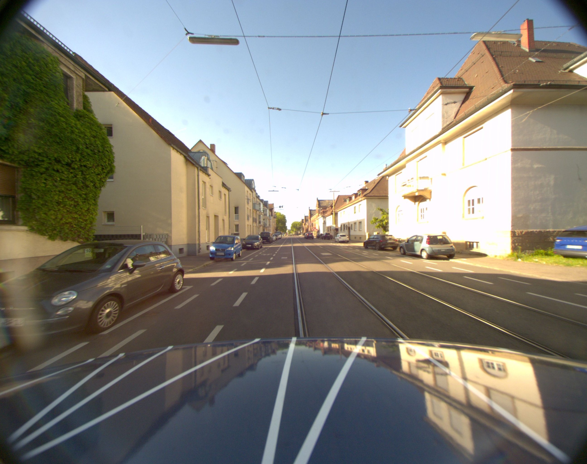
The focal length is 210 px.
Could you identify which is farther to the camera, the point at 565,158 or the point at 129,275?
the point at 565,158

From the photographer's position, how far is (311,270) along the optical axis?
9.22 metres

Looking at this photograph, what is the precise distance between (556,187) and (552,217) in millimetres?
1541

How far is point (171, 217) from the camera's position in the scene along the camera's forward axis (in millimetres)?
12858

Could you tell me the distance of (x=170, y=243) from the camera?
42.2ft

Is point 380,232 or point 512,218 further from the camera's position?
point 380,232

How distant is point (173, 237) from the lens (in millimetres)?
13125

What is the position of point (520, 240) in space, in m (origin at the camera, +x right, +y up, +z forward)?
(11.70, -0.34, 10.69)

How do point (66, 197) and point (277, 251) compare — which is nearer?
point (66, 197)

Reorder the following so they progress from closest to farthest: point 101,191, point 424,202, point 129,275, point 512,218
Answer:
point 129,275
point 101,191
point 512,218
point 424,202

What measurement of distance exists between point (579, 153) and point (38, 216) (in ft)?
74.3

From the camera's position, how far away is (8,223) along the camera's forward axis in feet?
17.4

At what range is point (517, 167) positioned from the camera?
10662 millimetres

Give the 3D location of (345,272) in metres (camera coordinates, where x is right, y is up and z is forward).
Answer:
(2.12, -1.59, 8.58)

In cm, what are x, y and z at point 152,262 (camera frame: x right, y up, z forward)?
(-345, -69, 500)

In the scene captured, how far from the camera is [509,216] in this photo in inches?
424

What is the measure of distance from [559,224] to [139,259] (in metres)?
18.4

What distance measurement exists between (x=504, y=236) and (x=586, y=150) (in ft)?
19.8

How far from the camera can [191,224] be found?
584 inches

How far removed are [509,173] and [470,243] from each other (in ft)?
14.5

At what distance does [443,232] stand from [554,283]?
837 cm

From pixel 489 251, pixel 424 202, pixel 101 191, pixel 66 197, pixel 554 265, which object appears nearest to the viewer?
pixel 66 197

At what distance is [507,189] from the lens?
10858 millimetres
